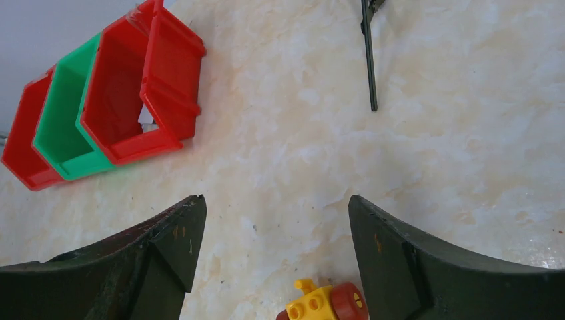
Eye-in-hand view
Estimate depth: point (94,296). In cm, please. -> 6.1
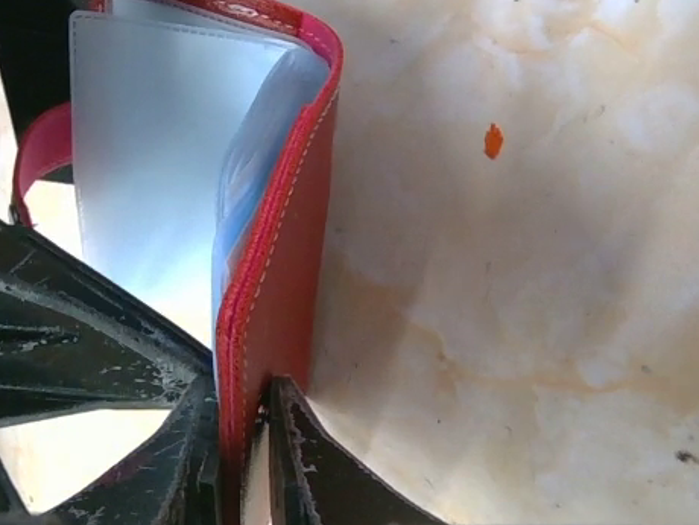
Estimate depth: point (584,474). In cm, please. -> 14.0
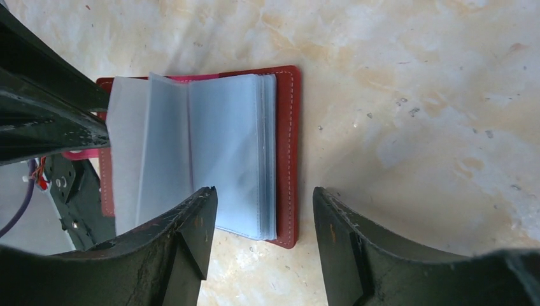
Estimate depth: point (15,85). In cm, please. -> 13.0
